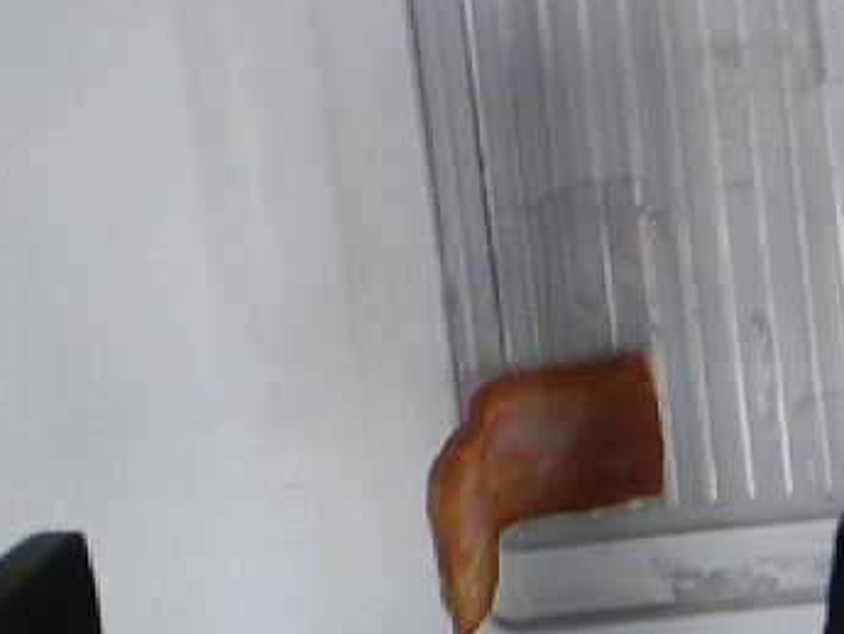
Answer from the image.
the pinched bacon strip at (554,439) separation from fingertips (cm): 22.6
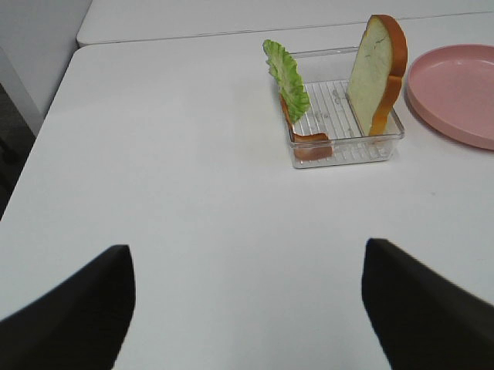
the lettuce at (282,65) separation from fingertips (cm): 39.9
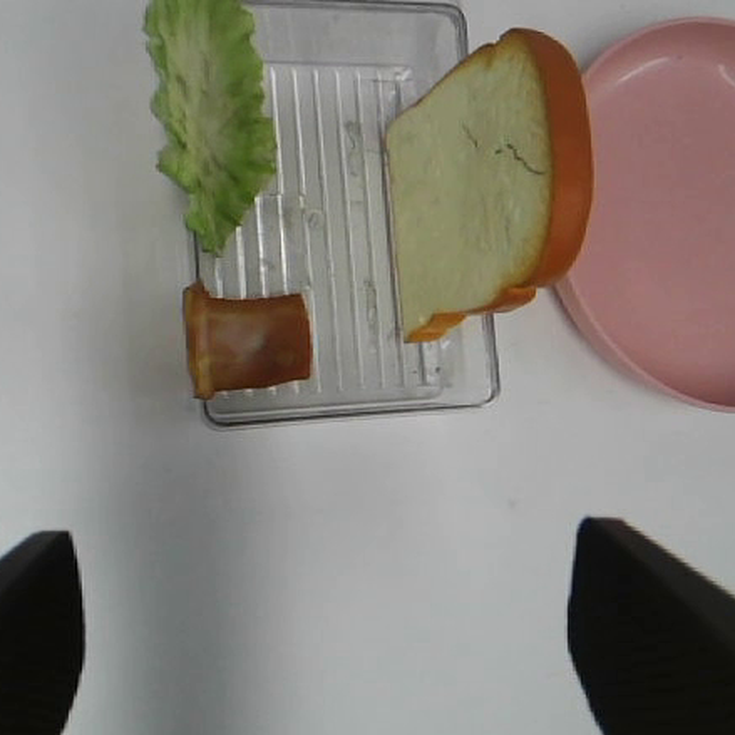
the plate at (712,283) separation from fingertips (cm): 40.2
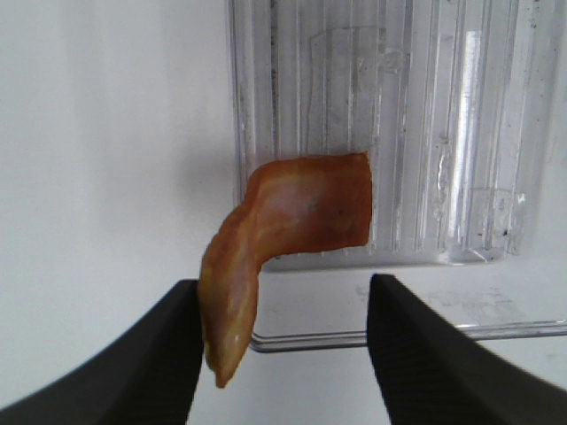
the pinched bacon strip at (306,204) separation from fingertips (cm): 7.4
